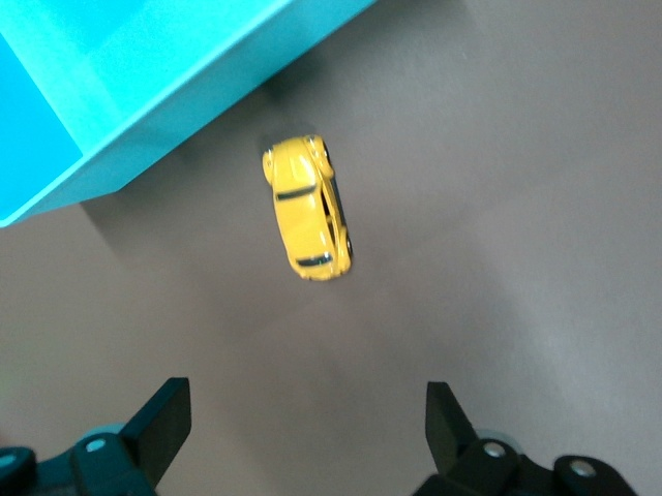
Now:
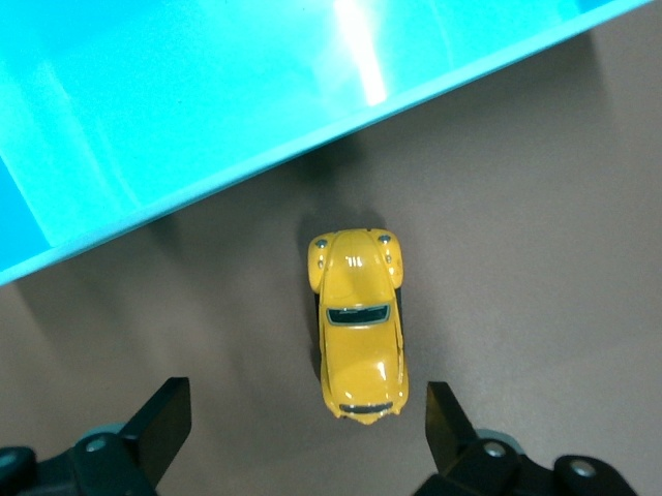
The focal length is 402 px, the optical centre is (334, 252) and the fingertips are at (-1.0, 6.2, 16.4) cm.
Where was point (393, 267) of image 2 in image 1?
[319, 158]
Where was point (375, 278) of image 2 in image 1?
[305, 167]
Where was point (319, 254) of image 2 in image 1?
[268, 157]
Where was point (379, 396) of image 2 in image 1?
[320, 252]
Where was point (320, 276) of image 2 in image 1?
[270, 172]
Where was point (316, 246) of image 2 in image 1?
[266, 152]
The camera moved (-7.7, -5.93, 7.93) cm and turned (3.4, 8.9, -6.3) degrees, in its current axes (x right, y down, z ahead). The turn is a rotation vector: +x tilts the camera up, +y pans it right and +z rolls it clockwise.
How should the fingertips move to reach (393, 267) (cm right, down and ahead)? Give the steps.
In image 1: (319, 158)
Lens distortion: small
Without the rotation = (319, 158) rotated by (-3.4, -8.9, 6.3) degrees = (266, 177)
Disparity in x = 266 - 393 = -127 px
Pixels from centre = 266 - 334 = -68 px
Depth = (focal length · move right - pixels from centre · move ahead) / disparity = (402 · (-7.7) - (-68) · 7.93) / (-127) = (-3095.4 - (-539.24)) / (-127) = -2556.16 / (-127) = 20.1 cm
Right of the camera = (x - centre x) · depth / focal length = (393 - 334) · 20.1 / 402 = 3.0 cm
Down from the camera = (y - centre y) · depth / focal length = (267 - 252) · 20.1 / 402 = 0.8 cm
From the fingertips = (right, down, depth) - fingertips = (3.0, 0.8, 20.1) - (-1.0, 6.2, 16.4) = (4.0, -5.4, 3.7) cm
Between the fingers? no
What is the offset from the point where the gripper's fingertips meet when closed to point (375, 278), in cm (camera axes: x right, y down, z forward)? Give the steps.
In image 1: (305, 167)
Lens distortion: small
Without the rotation = (305, 167) rotated by (-3.4, -8.9, 6.3) degrees = (250, 184)
Disparity in x = 250 - 375 = -125 px
Pixels from centre = 250 - 334 = -84 px
Depth = (focal length · move right - pixels from centre · move ahead) / disparity = (402 · (-7.7) - (-84) · 7.93) / (-125) = (-3095.4 - (-666.12)) / (-125) = -2429.28 / (-125) = 19.4 cm
Right of the camera = (x - centre x) · depth / focal length = (375 - 334) · 19.4 / 402 = 2.0 cm
Down from the camera = (y - centre y) · depth / focal length = (278 - 252) · 19.4 / 402 = 1.3 cm
From the fingertips = (right, down, depth) - fingertips = (2.0, 1.3, 19.4) - (-1.0, 6.2, 16.4) = (3.0, -4.9, 3.0) cm
Between the fingers? no
